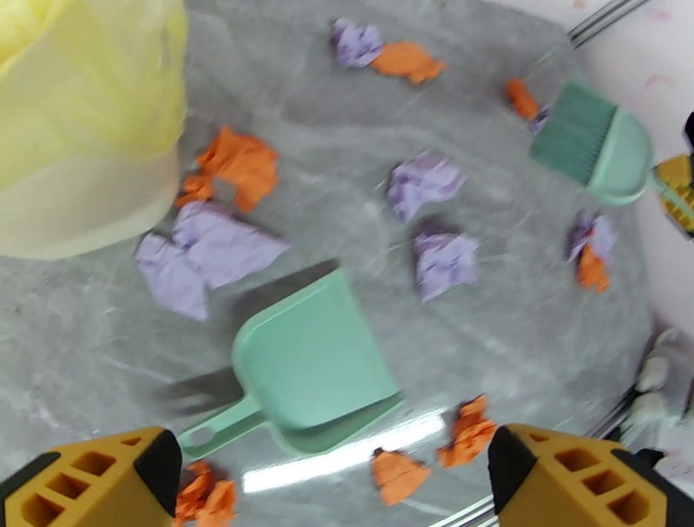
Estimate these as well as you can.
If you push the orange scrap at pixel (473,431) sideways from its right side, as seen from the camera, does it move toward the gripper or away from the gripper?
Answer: toward the gripper
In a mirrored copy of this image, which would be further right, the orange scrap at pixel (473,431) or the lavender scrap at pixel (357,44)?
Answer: the lavender scrap
